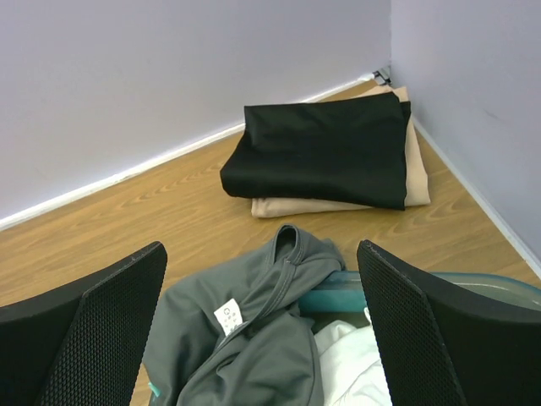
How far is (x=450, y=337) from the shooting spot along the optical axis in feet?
0.235

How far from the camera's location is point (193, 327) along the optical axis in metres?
0.314

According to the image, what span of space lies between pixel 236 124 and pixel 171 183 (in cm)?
16.2

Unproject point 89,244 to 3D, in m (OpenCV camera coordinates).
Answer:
(-0.308, 0.067, 0.552)

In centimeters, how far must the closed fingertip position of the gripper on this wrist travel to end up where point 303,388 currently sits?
18.6

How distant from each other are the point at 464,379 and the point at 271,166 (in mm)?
393

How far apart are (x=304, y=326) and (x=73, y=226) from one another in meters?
0.490

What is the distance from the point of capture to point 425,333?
0.274 ft

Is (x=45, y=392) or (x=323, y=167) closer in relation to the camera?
(x=45, y=392)

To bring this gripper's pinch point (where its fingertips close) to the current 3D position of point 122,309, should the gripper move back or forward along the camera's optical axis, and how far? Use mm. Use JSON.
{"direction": "back", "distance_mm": 42}

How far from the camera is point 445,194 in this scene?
16.83 inches

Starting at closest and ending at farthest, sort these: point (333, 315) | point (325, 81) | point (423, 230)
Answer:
point (333, 315)
point (423, 230)
point (325, 81)

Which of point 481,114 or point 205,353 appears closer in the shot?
point 205,353

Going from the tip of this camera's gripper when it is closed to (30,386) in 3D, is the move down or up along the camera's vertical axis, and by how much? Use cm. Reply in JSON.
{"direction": "down", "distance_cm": 1.8}

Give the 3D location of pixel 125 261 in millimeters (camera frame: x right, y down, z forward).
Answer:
(-53, 20, 118)

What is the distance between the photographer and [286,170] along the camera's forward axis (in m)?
0.436

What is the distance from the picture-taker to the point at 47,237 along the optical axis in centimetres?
59.3

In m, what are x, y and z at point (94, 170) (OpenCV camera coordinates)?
(-0.341, -0.066, 0.629)

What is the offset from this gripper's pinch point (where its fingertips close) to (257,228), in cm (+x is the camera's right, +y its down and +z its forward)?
(-1.6, 1.5, 32.5)

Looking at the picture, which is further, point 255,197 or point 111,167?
point 111,167

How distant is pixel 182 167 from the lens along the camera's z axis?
0.599 meters

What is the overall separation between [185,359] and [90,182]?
48.3 cm

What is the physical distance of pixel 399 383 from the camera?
0.335 feet

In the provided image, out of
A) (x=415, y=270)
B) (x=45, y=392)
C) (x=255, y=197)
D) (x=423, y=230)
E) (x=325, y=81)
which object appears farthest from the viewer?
(x=325, y=81)

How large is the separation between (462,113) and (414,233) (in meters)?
0.175

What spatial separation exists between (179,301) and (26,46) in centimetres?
41.8

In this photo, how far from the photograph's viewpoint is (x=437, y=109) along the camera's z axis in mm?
492
